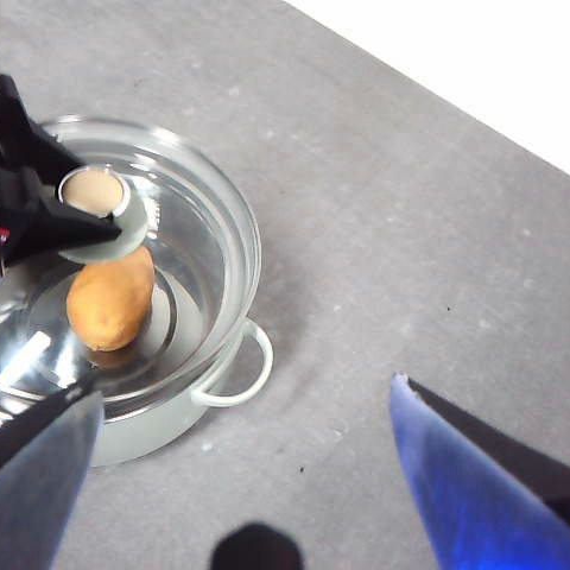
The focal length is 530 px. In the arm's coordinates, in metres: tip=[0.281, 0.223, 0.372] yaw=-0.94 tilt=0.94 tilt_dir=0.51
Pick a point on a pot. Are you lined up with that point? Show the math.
Pot: pixel (138, 432)
Spot straight below the gripper: (164, 545)
Gap right in the image ≈ -0.031 m
Gap up in the image ≈ 0.060 m
Image right, in the arm's axes = (cos(yaw), sin(yaw)) = (cos(-0.94), sin(-0.94)) = (0.590, -0.808)
Image up, in the arm's axes = (-sin(yaw), cos(yaw)) = (0.808, 0.590)
Move = gap right × image right + gap up × image up = -0.031 × (0.590, -0.808) + 0.060 × (0.808, 0.590) = (0.030, 0.060) m
New position = tip + move = (0.281, 0.223) + (0.030, 0.060) = (0.311, 0.283) m
Length of the move = √(0.030² + 0.060²) = 0.067 m
Lined up (within 0.02 m)? 0.067 ≥ 0.02, so no
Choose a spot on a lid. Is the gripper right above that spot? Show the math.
Lid: pixel (197, 226)
Spot straight below the gripper: (164, 545)
Gap right in the image ≈ -0.002 m
Gap up in the image ≈ 0.221 m
Image right, in the arm's axes = (cos(yaw), sin(yaw)) = (cos(-0.94), sin(-0.94)) = (0.590, -0.808)
Image up, in the arm's axes = (-sin(yaw), cos(yaw)) = (0.808, 0.590)
Move = gap right × image right + gap up × image up = -0.002 × (0.590, -0.808) + 0.221 × (0.808, 0.590) = (0.177, 0.132) m
New position = tip + move = (0.281, 0.223) + (0.177, 0.132) = (0.458, 0.355) m
Length of the move = √(0.177² + 0.132²) = 0.221 m
Lined up (within 0.02 m)? 0.221 ≥ 0.02, so no
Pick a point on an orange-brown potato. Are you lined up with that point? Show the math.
Orange-brown potato: pixel (109, 296)
Spot straight below the gripper: (164, 545)
Gap right in the image ≈ -0.064 m
Gap up in the image ≈ 0.160 m
Image right, in the arm's axes = (cos(yaw), sin(yaw)) = (cos(-0.94), sin(-0.94)) = (0.590, -0.808)
Image up, in the arm's axes = (-sin(yaw), cos(yaw)) = (0.808, 0.590)
Move = gap right × image right + gap up × image up = -0.064 × (0.590, -0.808) + 0.160 × (0.808, 0.590) = (0.092, 0.146) m
New position = tip + move = (0.281, 0.223) + (0.092, 0.146) = (0.373, 0.369) m
Length of the move = √(0.092² + 0.146²) = 0.173 m
Lined up (within 0.02 m)? 0.173 ≥ 0.02, so no
